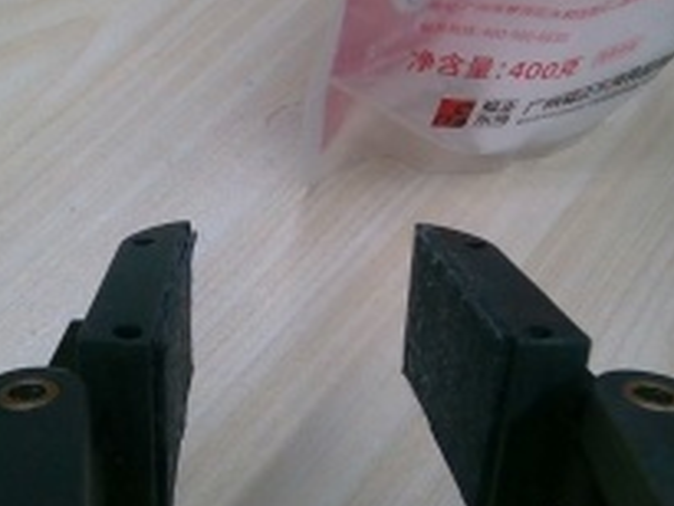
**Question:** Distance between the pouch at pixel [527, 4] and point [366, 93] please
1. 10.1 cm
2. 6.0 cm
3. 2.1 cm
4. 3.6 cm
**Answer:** 4

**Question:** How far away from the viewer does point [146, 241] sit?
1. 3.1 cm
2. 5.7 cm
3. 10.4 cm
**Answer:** 3

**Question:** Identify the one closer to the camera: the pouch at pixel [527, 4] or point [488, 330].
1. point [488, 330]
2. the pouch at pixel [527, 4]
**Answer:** 1

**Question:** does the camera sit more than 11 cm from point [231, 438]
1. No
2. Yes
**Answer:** 2

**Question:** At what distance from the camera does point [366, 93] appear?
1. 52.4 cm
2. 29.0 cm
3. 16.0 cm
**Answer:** 3

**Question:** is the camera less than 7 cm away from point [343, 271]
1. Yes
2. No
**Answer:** 2

